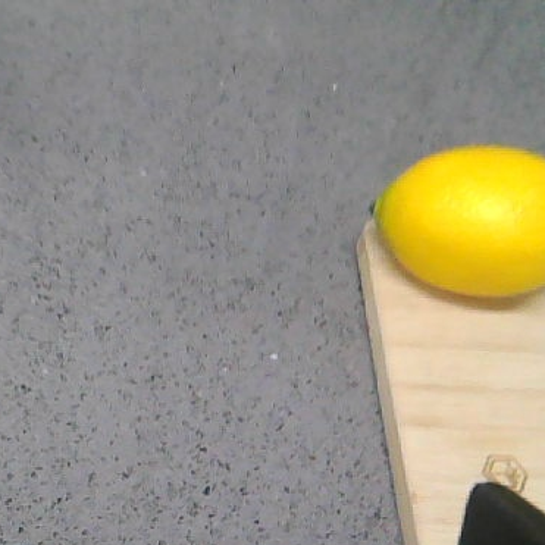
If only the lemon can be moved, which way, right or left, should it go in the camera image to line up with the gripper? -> left
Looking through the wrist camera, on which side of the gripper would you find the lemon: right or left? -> right
